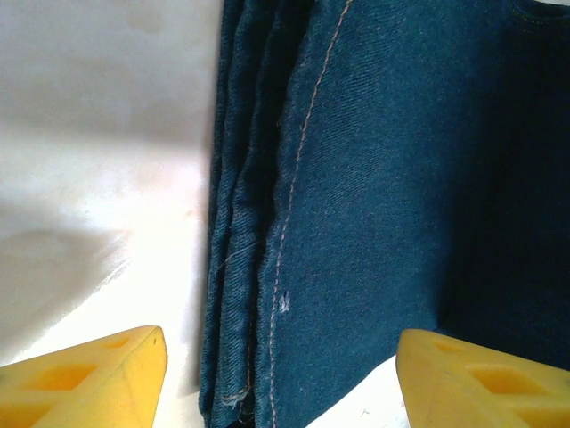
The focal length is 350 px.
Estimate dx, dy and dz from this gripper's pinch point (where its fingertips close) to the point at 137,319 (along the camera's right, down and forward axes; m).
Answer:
(-0.047, -0.001, 0.019)

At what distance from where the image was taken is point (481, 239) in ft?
0.75

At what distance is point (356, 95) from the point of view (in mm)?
129

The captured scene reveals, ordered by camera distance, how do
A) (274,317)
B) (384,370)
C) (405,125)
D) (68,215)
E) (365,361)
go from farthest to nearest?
(384,370), (365,361), (405,125), (274,317), (68,215)

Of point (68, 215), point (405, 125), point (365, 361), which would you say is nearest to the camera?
point (68, 215)

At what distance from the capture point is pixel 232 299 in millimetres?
123

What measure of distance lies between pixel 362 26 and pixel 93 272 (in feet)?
0.38

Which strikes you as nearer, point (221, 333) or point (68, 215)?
point (68, 215)

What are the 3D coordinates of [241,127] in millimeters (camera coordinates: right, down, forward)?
(-12, -28, 111)

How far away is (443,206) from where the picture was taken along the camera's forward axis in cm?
20.0

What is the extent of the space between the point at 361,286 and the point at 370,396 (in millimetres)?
146

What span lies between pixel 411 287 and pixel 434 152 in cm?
7.8

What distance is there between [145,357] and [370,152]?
0.11 meters

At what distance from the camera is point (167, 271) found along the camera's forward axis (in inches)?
4.54

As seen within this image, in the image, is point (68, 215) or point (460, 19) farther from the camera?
point (460, 19)

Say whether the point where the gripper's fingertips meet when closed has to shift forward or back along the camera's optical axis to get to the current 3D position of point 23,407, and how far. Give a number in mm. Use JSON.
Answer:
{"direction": "back", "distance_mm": 35}

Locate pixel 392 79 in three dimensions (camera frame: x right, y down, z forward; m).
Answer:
(0.045, -0.055, 0.139)

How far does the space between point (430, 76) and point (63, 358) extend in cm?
16.9

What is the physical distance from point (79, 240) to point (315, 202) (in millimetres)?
79

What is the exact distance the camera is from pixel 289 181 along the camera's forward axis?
0.12 m

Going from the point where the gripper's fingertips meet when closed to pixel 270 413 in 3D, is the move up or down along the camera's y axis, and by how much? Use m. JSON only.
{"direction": "down", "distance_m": 0.051}

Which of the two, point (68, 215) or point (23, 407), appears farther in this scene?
point (68, 215)

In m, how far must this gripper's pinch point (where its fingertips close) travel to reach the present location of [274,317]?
0.04

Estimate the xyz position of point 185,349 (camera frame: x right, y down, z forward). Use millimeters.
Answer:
(-35, 50, 131)

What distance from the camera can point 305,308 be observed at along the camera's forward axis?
151 millimetres

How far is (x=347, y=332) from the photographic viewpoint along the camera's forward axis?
0.18 m

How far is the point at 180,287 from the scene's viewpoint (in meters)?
0.12
